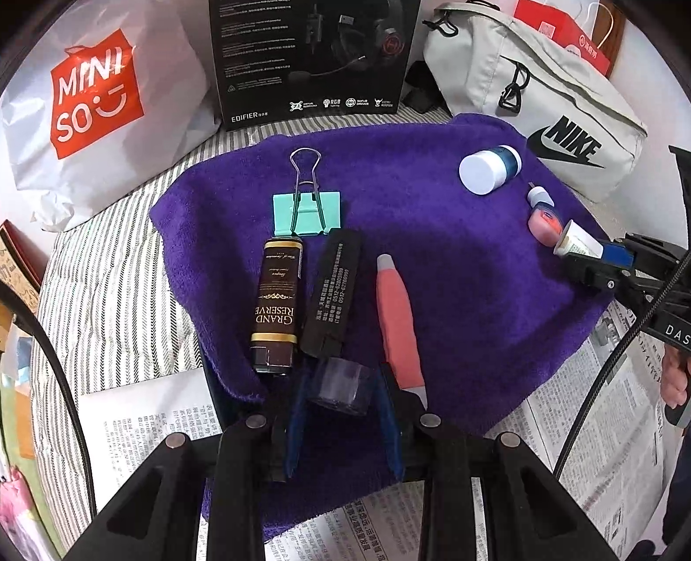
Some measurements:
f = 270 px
Is the distance from the camera to the spot at (509, 198) greater than the distance to the spot at (119, 377)?
[A] No
[B] Yes
[B] Yes
Estimate depth: the spot at (435, 402).
[A] 25.3 cm
[B] 5.6 cm
[C] 11.9 cm
[D] 2.7 cm
[C] 11.9 cm
Distance of the spot at (376, 279) from the lens?
[A] 9.1 cm
[B] 5.3 cm
[C] 15.4 cm
[C] 15.4 cm
Is the spot at (289, 312) in excess of 8 cm from the lens?
[A] No
[B] Yes
[B] Yes
